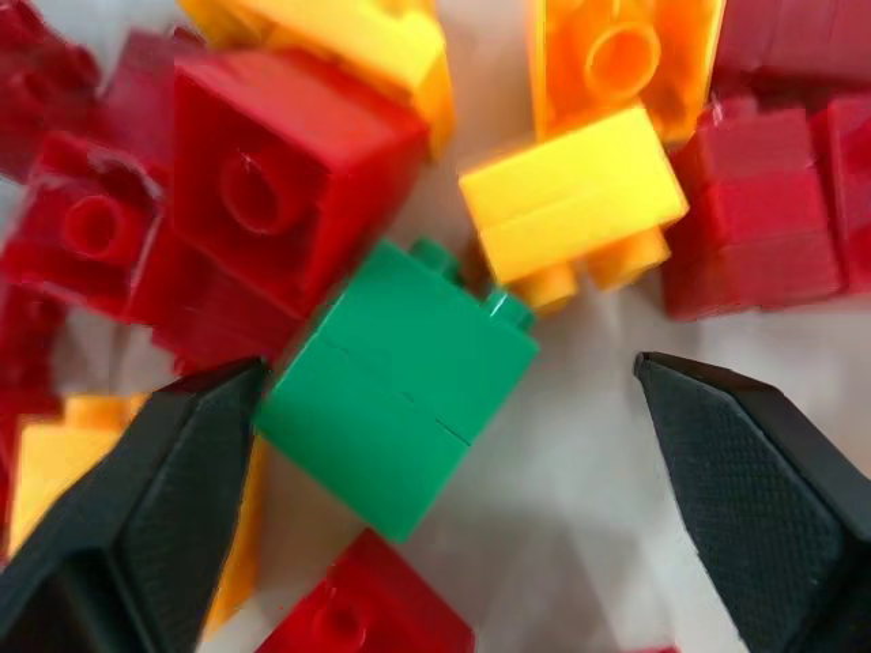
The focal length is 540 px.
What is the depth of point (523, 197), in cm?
8.3
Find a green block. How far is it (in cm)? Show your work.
Position in the image: (406, 367)
Opposite edges: (324, 484), (462, 288)
Apparent span = sqrt((462 - 324)^2 + (484 - 288)^2) = 240 px
Physical span ≈ 3.9 cm
Distance from the camera = focal length * physical span / apparent span = 540 * 3.9 / 240 = 8.8 cm
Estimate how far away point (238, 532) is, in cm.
9.9
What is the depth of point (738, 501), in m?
0.07
